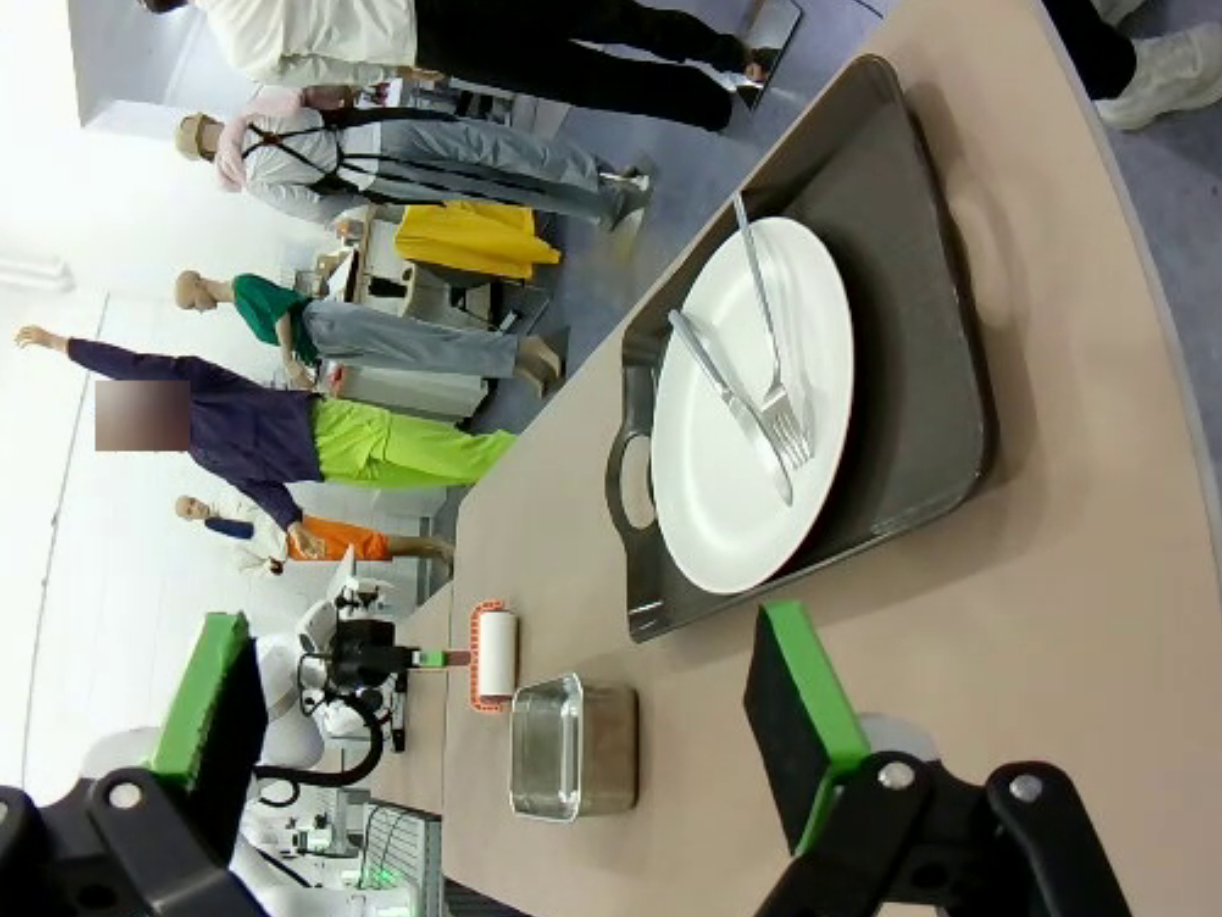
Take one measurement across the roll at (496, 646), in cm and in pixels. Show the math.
Actual size ~ 10.4 cm
Opposite edges: (496, 610), (496, 696)
Size in pixels = 696 - 610 = 86 px
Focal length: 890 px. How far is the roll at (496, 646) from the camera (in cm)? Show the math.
Distance = focal length * actual size / size in pixels = 890 * 10.4 / 86 = 107.6 cm
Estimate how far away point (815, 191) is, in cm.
56.9
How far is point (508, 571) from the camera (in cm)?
111.3
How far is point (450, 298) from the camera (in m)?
4.43
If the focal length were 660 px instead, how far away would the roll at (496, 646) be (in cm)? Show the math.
Distance = focal length * actual size / size in pixels = 660 * 10.4 / 86 = 79.8 cm
